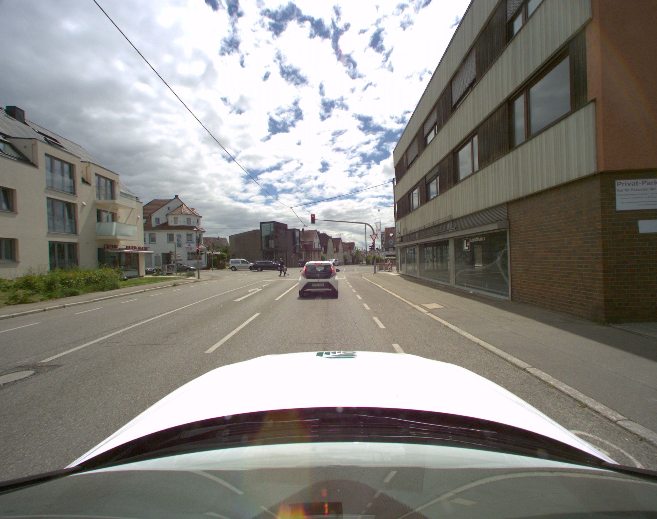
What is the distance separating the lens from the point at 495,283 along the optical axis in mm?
10998

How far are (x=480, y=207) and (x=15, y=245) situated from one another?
23.8 metres

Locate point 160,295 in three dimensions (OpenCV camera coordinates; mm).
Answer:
(-8630, 1866, 12295)

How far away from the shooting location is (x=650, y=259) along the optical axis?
16.1 ft

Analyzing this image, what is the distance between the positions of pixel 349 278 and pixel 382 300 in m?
10.6

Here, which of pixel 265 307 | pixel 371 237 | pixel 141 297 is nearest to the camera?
pixel 265 307

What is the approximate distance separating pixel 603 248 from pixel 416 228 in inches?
435

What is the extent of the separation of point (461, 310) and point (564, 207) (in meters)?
3.33

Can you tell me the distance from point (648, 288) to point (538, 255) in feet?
6.31

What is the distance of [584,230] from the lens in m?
5.20

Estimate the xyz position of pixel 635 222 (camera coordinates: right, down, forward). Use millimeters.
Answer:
(6072, -698, 4936)

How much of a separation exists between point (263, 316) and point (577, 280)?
7.52m

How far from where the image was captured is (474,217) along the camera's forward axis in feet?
30.7

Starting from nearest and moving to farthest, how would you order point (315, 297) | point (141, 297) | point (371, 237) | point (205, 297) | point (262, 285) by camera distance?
point (315, 297)
point (205, 297)
point (141, 297)
point (262, 285)
point (371, 237)

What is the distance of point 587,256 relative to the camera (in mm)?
5192

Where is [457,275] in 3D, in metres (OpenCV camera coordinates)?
(5.68, 0.77, 11.18)

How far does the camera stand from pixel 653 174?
4874mm

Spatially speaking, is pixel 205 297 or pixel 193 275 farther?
pixel 193 275

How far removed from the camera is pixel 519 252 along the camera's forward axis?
717 cm

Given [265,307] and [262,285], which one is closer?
[265,307]

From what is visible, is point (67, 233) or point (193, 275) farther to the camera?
point (193, 275)

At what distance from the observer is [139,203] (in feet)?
79.5

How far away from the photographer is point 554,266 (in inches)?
236
